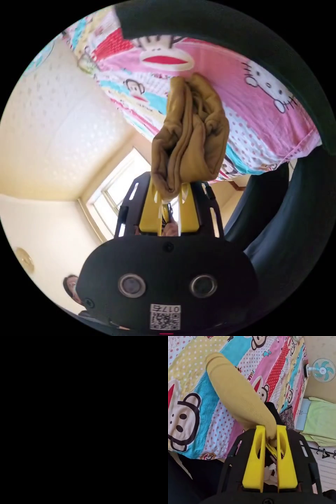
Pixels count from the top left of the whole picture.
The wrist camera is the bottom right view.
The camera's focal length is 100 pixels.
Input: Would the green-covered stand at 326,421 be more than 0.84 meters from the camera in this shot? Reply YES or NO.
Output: YES
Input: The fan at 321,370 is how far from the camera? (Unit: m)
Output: around 1.018 meters
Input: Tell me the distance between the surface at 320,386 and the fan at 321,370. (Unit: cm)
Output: around 72.1 centimeters
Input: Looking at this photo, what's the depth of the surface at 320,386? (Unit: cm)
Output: around 158.5 centimeters
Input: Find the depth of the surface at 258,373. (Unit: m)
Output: around 0.522 meters
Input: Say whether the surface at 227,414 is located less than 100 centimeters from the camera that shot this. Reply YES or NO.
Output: YES
